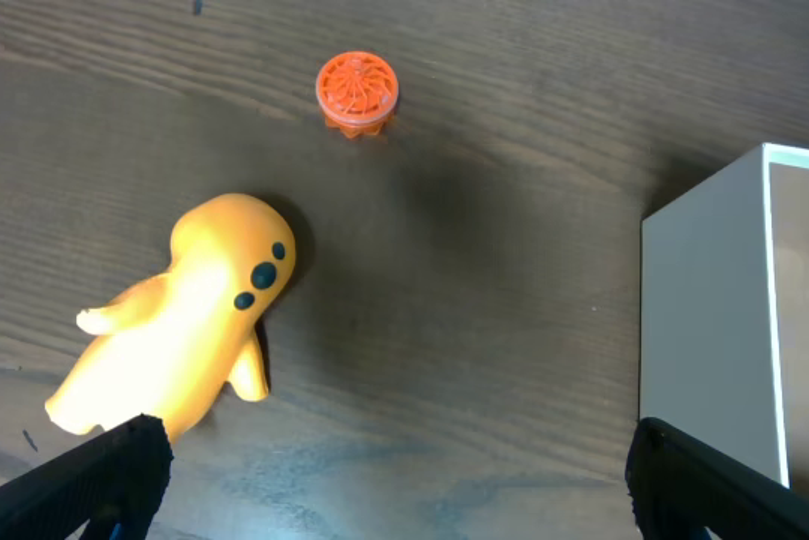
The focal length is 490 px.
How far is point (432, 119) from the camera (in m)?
0.33
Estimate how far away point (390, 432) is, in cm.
27.3
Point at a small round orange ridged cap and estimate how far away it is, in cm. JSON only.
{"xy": [355, 84], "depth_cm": 30.3}
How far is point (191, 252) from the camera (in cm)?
23.0
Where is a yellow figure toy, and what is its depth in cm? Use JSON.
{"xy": [173, 345], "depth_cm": 22.0}
